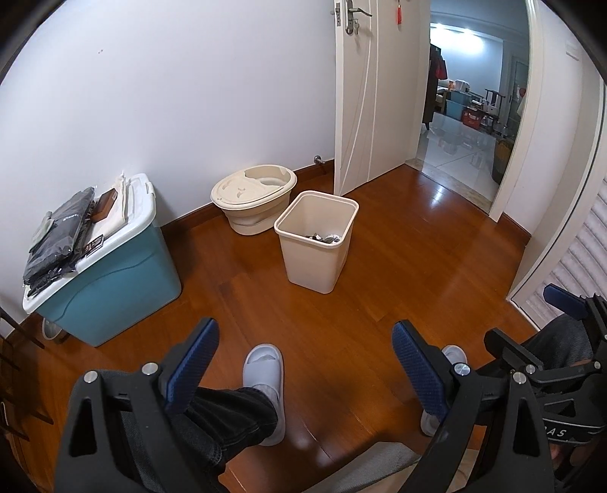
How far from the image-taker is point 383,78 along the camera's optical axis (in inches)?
35.69

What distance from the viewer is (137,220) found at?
0.527 m

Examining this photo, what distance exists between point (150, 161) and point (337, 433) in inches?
45.96

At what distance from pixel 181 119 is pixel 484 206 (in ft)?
5.886

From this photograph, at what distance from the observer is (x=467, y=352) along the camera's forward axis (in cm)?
60.2

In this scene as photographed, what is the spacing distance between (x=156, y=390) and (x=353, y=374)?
646 millimetres

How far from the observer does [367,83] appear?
862mm

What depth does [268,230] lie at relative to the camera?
1.052 metres

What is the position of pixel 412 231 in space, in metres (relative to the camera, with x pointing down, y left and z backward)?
(-0.124, -0.523, -1.021)

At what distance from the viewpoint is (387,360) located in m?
0.626

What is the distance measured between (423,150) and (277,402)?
2.270 meters

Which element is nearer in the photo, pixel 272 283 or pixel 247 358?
pixel 247 358

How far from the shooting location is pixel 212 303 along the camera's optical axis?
789 millimetres

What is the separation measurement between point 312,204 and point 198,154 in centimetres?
57.1

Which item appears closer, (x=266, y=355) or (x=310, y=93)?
(x=266, y=355)

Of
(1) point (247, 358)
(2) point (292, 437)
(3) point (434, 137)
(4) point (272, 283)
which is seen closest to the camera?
(2) point (292, 437)

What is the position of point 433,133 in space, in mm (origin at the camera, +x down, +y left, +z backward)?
(-1605, -1695, -2360)

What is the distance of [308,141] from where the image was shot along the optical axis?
1.214 metres

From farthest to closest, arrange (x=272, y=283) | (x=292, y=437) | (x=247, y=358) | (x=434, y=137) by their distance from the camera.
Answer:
(x=434, y=137), (x=272, y=283), (x=247, y=358), (x=292, y=437)

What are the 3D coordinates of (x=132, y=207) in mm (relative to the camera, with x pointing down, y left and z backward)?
(-159, 534, -584)

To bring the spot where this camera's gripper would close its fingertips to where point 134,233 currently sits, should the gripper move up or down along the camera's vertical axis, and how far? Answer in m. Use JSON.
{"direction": "up", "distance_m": 0.101}

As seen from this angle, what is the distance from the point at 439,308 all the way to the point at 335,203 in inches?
21.03

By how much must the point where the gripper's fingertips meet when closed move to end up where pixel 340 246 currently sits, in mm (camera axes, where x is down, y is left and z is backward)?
(-66, -105, -504)

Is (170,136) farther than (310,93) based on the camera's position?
No

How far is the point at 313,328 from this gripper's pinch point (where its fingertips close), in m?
0.617

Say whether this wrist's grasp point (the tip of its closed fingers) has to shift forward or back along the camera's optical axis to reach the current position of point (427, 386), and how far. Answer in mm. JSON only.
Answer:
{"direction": "back", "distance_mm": 55}

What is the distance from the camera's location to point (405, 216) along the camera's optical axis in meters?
1.101
